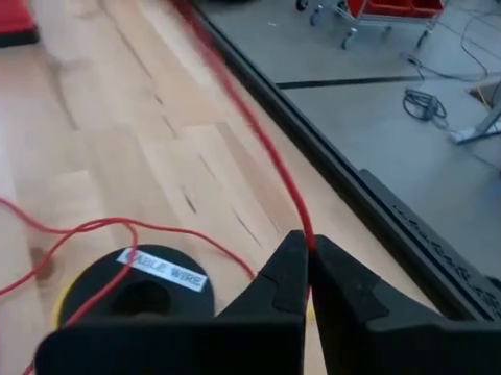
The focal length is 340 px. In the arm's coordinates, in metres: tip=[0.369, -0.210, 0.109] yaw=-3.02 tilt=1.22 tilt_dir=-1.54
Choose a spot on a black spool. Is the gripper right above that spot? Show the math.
Black spool: pixel (141, 292)
Going straight down, the gripper lands at: (245, 374)
Error right in the picture ≈ -0.060 m
Error up in the picture ≈ 0.020 m
Picture right, in the arm's axes = (cos(yaw), sin(yaw)) = (cos(-3.02), sin(-3.02)) = (-0.993, -0.121)
Picture up, in the arm's axes = (-sin(yaw), cos(yaw)) = (0.121, -0.993)
Move = error right × picture right + error up × picture up = -0.060 × (-0.993, -0.121) + 0.020 × (0.121, -0.993) = (0.062, -0.013) m
Target = tip + move = (0.369, -0.210) + (0.062, -0.013) = (0.431, -0.223) m
Distance to move = √(0.062² + (-0.013)²) = 0.063 m
Lined up (within 0.02 m)? 0.063 ≥ 0.02, so no
